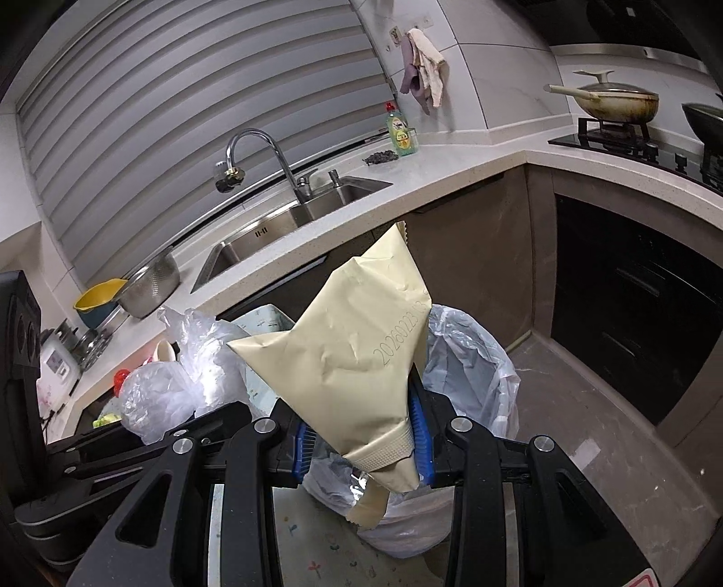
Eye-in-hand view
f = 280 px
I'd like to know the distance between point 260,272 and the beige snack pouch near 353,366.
0.485 meters.
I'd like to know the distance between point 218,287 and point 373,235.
0.351 meters.
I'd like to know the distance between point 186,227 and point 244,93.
0.588 meters.
